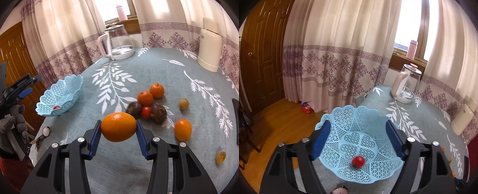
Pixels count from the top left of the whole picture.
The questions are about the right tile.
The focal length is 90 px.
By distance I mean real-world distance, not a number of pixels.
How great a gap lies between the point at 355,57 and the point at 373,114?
1.770 ft

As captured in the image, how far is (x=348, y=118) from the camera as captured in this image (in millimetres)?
270

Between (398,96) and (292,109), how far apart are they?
142.6 centimetres

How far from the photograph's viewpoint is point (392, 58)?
0.610m

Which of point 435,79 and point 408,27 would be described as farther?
point 408,27

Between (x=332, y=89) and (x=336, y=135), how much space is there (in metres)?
0.648

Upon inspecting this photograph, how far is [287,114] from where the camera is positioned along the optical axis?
3.485 ft

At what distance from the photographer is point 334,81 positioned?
788 mm

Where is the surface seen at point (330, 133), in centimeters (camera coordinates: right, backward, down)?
(-6.8, -21.7, 9.0)

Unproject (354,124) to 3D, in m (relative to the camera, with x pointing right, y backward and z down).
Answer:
(-0.010, -0.271, 0.081)

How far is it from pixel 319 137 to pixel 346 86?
71.7cm

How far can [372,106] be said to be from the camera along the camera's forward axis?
1.219 ft

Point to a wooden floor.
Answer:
(277, 123)

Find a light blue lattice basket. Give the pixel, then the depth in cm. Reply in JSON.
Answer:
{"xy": [367, 116], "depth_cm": 28.1}

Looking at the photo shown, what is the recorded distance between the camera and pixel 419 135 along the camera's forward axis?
0.911 feet

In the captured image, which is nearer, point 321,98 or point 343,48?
point 343,48

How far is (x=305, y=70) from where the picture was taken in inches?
37.53

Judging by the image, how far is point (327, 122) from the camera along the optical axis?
104 mm

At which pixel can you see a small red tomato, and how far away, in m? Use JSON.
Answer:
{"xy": [358, 161], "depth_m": 0.162}

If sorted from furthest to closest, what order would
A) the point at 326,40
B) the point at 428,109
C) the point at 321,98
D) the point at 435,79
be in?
the point at 321,98 > the point at 326,40 > the point at 435,79 > the point at 428,109
